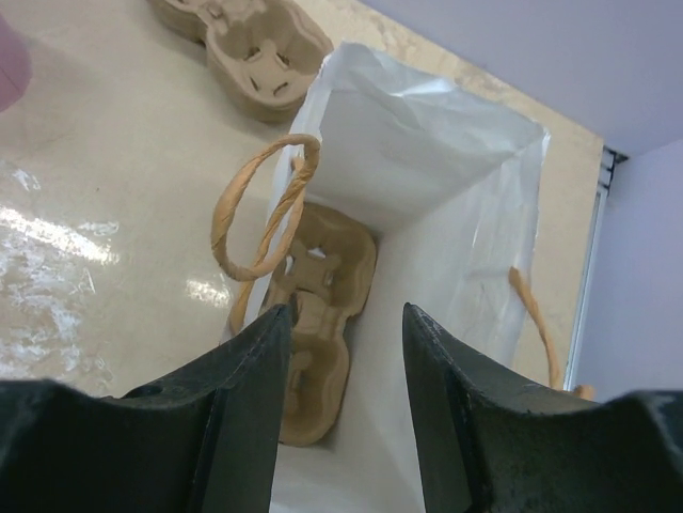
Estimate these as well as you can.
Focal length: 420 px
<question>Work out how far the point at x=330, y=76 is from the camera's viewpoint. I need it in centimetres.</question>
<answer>I'd say 19.1 centimetres.</answer>
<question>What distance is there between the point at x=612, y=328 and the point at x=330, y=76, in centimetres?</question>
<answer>About 52.6 centimetres apart.</answer>
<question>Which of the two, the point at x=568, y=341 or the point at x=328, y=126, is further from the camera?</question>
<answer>The point at x=568, y=341 is the more distant one.</answer>
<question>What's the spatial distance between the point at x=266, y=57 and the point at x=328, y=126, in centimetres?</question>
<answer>I get 23.1 centimetres.</answer>
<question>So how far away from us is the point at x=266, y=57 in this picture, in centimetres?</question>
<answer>I'd estimate 43.1 centimetres.</answer>
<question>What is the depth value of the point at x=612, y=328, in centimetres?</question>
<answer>Approximately 54.3 centimetres.</answer>
